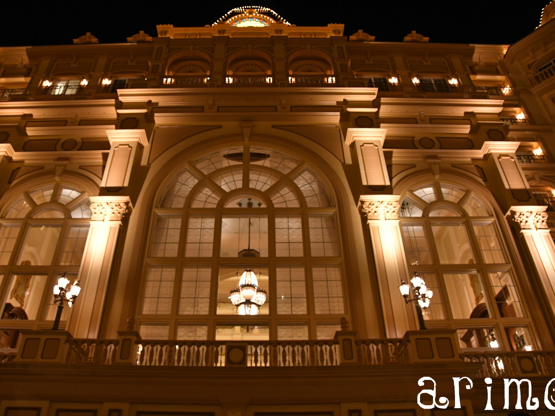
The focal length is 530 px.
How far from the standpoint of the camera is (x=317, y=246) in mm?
21266

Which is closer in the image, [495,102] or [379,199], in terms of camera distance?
[379,199]

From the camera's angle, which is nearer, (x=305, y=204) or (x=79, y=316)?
(x=79, y=316)

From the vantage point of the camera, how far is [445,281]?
22.1 meters

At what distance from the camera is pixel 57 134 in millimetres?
24308

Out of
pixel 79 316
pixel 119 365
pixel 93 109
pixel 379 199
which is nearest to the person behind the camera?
pixel 119 365

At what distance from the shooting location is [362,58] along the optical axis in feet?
97.5

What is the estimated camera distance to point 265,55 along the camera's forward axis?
28.9 meters

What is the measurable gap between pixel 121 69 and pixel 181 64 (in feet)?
10.7

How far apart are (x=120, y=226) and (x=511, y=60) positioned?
924 inches

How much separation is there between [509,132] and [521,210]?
23.6 ft

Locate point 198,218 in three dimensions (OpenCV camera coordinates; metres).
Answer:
(-3.24, 0.44, 21.93)

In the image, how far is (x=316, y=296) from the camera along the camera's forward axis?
2008 centimetres

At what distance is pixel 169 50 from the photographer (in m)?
29.1

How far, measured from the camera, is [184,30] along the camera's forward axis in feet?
103

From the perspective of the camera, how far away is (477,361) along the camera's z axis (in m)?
14.6

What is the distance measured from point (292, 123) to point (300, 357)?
12281mm

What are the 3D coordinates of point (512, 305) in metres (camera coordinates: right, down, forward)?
(8.97, 3.74, 20.51)

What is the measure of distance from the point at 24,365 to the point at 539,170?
75.5 ft

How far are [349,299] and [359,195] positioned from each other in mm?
4558

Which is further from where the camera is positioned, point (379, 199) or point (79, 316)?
point (379, 199)

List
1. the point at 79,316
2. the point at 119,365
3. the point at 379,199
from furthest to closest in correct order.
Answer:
1. the point at 379,199
2. the point at 79,316
3. the point at 119,365

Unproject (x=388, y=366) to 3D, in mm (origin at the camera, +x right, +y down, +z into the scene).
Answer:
(2966, 4226, 14274)
